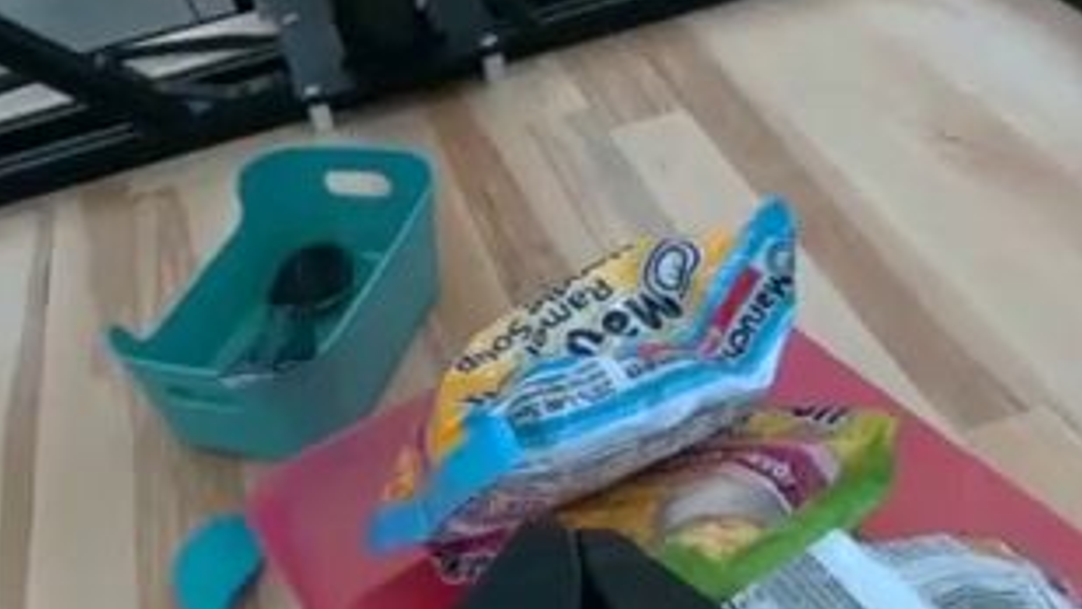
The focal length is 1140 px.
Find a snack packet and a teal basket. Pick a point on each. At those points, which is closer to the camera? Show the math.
Snack packet: pixel (628, 362), depth ~ 31.0 cm
Teal basket: pixel (341, 197), depth ~ 54.7 cm
Comparison: 31.0 < 54.7
Closer to the camera: snack packet
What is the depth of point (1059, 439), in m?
0.410
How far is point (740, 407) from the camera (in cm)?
32.1
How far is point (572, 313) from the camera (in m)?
0.343
